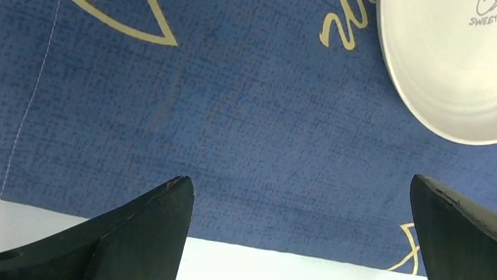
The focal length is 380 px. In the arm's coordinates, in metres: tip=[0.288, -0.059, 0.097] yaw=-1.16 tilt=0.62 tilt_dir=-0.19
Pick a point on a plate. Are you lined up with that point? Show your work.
Plate: pixel (491, 7)
Going straight down, the gripper lands at: (250, 124)
Gap right in the picture ≈ 0.158 m
Gap up in the picture ≈ 0.060 m
Picture right, in the arm's axes = (cos(yaw), sin(yaw)) = (cos(-1.16), sin(-1.16)) = (0.399, -0.917)
Picture up, in the arm's axes = (-sin(yaw), cos(yaw)) = (0.917, 0.399)
Move = gap right × picture right + gap up × picture up = 0.158 × (0.399, -0.917) + 0.060 × (0.917, 0.399) = (0.118, -0.121) m
New position = tip + move = (0.288, -0.059) + (0.118, -0.121) = (0.406, -0.180) m
Distance to move = √(0.118² + (-0.121)²) = 0.169 m
Lined up (within 0.02 m)? 0.169 ≥ 0.02, so no
